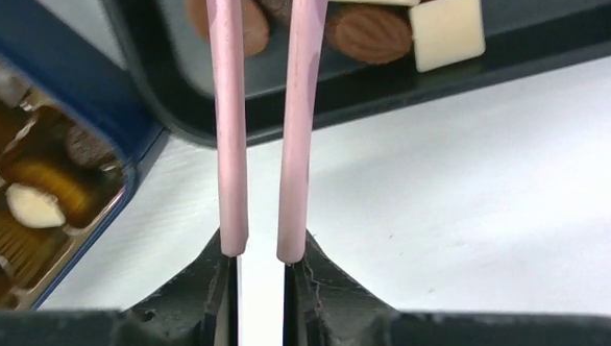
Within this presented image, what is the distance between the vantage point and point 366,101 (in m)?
0.192

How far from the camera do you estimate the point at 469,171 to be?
0.233 meters

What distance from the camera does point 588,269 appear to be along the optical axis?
0.262m

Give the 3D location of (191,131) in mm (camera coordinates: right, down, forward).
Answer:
(-49, -18, 192)

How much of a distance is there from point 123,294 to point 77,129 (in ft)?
0.357

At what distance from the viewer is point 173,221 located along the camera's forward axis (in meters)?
0.234

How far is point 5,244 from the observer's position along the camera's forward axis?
0.196 metres

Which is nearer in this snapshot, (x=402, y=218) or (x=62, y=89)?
(x=62, y=89)

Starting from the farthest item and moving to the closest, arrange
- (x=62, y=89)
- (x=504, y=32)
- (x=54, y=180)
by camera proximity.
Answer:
1. (x=504, y=32)
2. (x=54, y=180)
3. (x=62, y=89)

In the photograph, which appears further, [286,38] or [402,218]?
[402,218]

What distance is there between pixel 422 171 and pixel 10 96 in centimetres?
19.3

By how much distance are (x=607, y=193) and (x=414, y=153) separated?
104 mm

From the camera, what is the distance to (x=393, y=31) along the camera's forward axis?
0.618 ft

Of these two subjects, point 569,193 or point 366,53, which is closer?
point 366,53

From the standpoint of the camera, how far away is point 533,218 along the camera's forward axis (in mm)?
246

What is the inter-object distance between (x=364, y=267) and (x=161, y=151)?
12.7cm

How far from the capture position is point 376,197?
23.6 centimetres

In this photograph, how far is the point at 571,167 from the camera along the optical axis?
236mm

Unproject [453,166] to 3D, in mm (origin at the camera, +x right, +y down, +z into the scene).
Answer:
(73, -3, 232)

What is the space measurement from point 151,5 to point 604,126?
21.8 centimetres

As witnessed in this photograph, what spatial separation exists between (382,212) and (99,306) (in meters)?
0.172

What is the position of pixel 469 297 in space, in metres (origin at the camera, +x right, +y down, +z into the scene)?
(0.094, 0.072, 0.266)

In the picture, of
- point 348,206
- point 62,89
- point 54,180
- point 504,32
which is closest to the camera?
point 62,89
